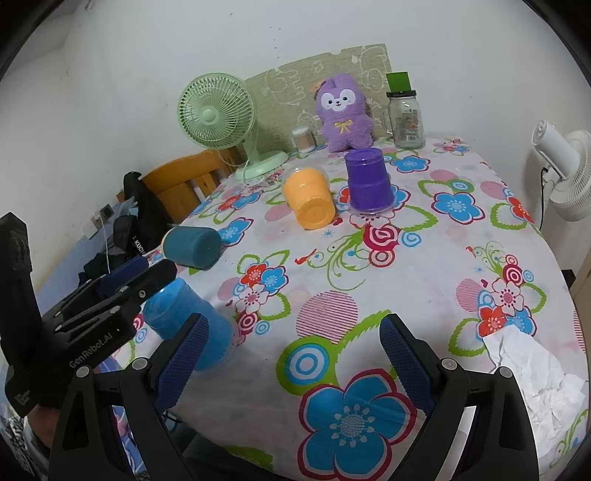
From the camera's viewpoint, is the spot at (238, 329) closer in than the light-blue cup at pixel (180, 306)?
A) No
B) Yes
A
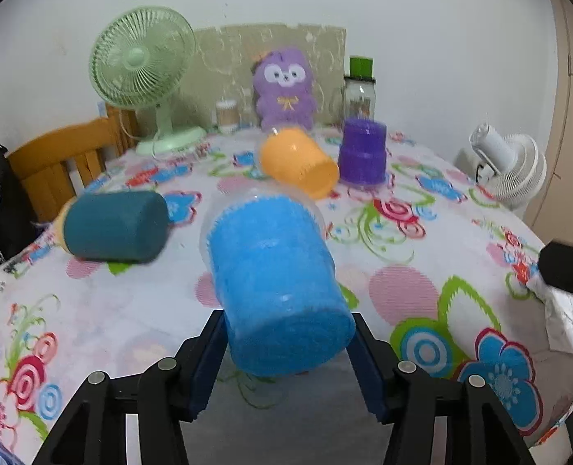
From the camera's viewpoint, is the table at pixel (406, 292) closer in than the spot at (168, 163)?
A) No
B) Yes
B
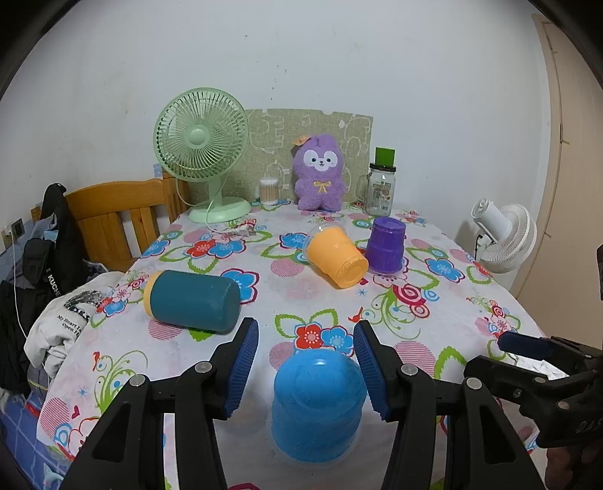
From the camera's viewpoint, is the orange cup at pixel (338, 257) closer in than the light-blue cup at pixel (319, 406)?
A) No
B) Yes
A
